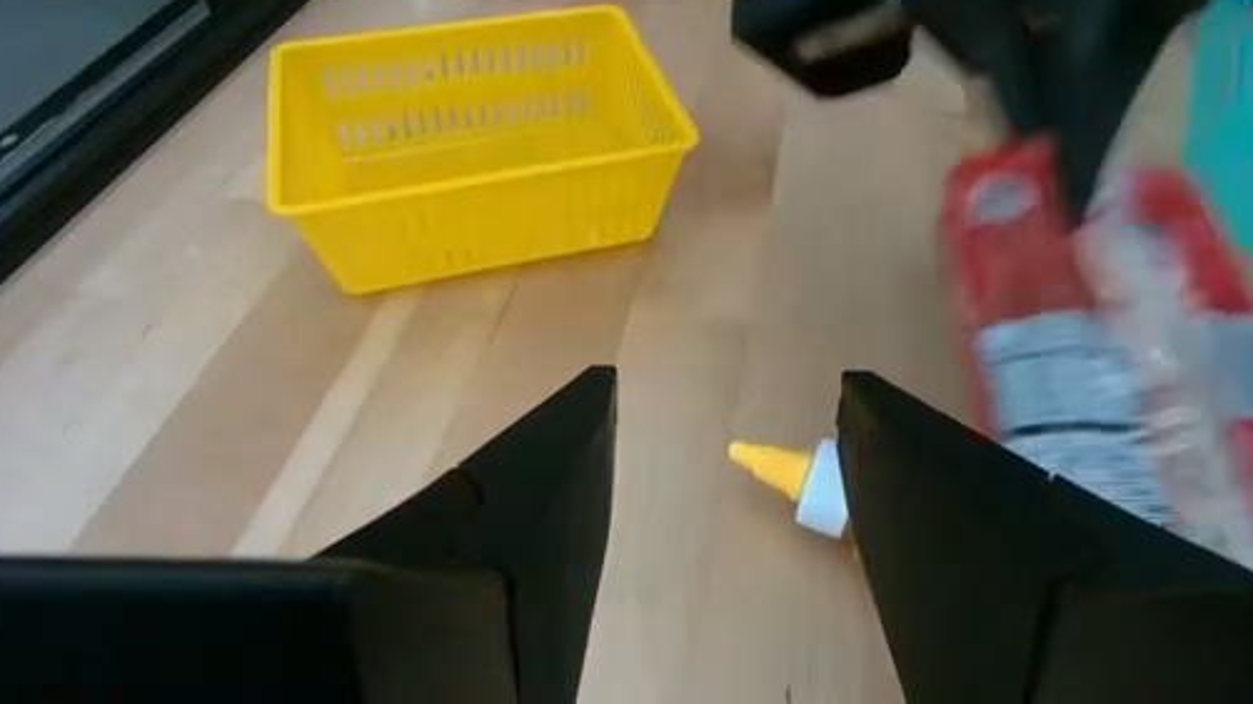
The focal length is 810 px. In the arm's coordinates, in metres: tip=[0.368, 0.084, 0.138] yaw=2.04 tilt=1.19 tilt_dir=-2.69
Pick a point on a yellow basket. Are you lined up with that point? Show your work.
Yellow basket: at (482, 141)
Going straight down, the gripper lands: below the picture
Gap right in the picture ~ -0.084 m
Gap up in the picture ~ 0.253 m
Picture right, in the arm's axes = (cos(yaw), sin(yaw)) = (cos(2.04), sin(2.04)) = (-0.452, 0.892)
Picture up, in the arm's axes = (-sin(yaw), cos(yaw)) = (-0.892, -0.452)
Move = gap right * picture right + gap up * picture up = -0.084 * (-0.452, 0.892) + 0.253 * (-0.892, -0.452) = (-0.188, -0.189) m
Target = tip + move = (0.368, 0.084) + (-0.188, -0.189) = (0.180, -0.105) m
Length of the move = sqrt((-0.188)**2 + (-0.189)**2) = 0.267 m
Lined up (within 0.02 m)? 0.267 >= 0.02, so no
